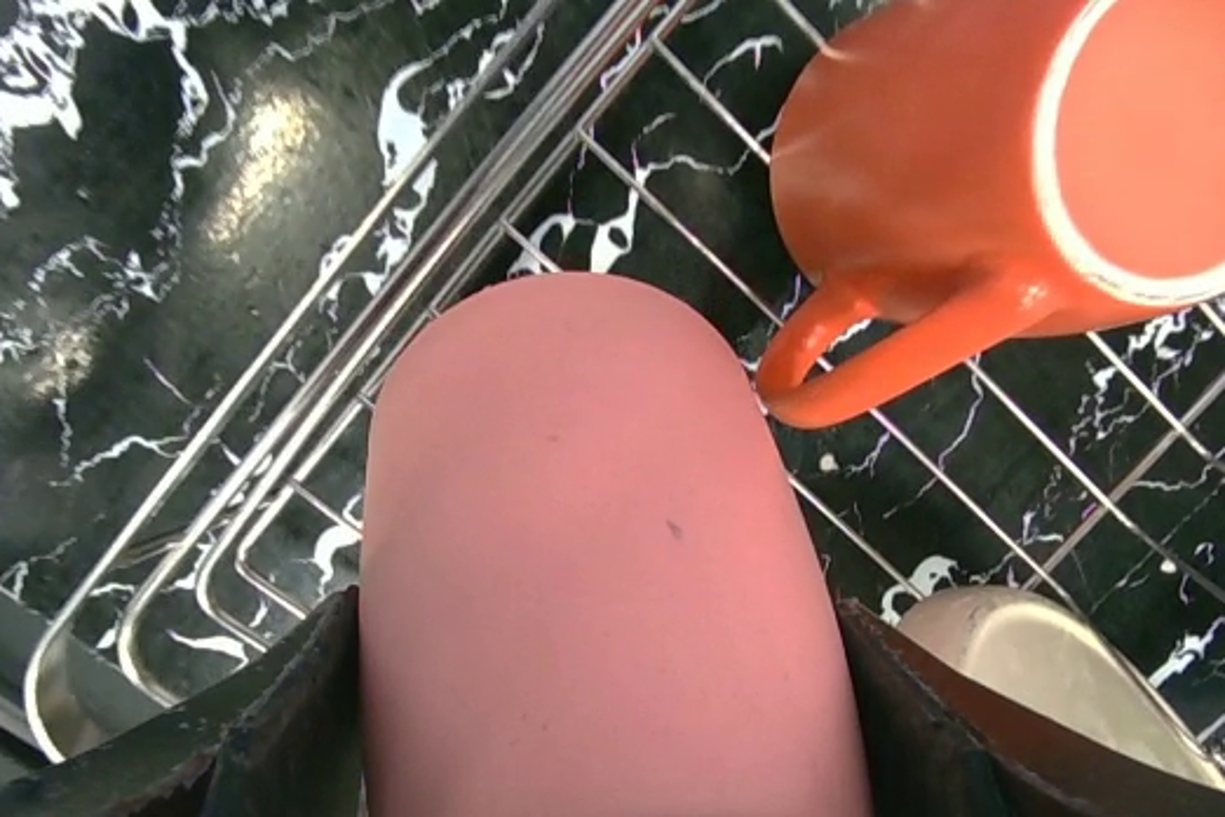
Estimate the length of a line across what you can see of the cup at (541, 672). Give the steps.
Actual size ≈ 5.9 cm
Opposite edges: (364, 689), (841, 644)
Apparent size = √((841 - 364)² + (689 - 644)²) = 479 px
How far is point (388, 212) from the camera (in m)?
0.257
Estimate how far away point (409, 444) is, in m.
0.129
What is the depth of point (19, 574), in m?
0.268
